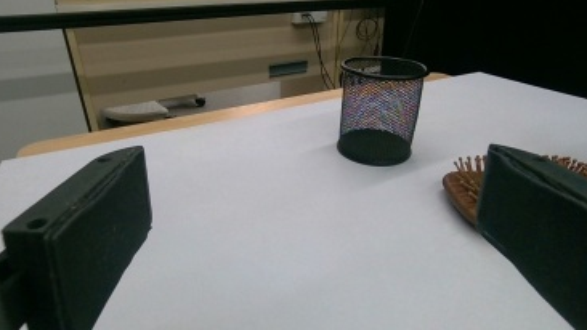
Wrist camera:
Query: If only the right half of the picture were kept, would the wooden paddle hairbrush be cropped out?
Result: no
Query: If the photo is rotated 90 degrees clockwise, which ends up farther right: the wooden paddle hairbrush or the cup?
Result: the cup
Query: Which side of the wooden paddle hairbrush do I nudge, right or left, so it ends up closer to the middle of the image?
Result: right
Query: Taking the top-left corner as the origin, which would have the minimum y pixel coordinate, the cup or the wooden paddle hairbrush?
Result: the cup
